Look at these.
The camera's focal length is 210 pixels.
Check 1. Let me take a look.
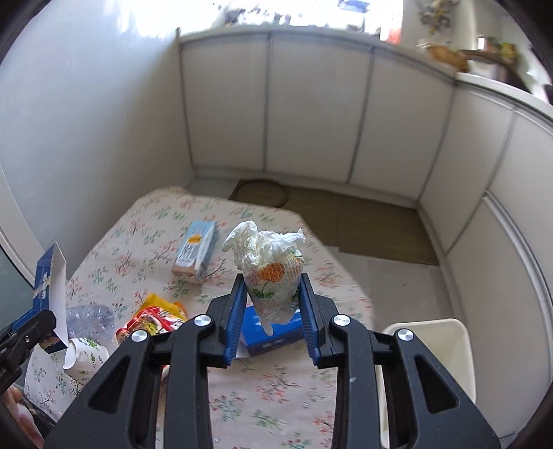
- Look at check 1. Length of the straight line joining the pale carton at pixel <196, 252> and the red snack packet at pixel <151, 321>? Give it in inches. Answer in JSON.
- {"estimate_in": 5.7}
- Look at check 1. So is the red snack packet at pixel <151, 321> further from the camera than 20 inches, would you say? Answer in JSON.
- {"estimate": false}
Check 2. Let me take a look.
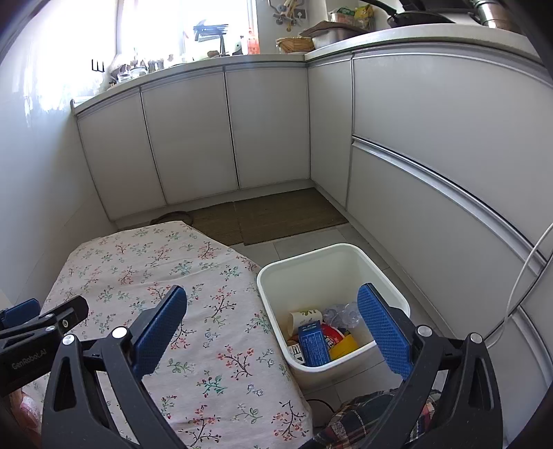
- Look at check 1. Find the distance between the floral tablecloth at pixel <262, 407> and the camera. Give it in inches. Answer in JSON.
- {"estimate_in": 7.9}
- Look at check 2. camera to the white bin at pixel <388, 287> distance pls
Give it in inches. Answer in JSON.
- {"estimate_in": 13.1}
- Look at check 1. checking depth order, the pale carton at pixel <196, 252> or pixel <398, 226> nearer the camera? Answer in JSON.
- {"estimate": "pale carton at pixel <196, 252>"}
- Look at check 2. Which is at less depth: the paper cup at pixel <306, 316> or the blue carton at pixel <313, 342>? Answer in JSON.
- {"estimate": "blue carton"}
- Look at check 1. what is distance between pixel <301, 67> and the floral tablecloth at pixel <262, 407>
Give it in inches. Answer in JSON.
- {"estimate_in": 37.6}
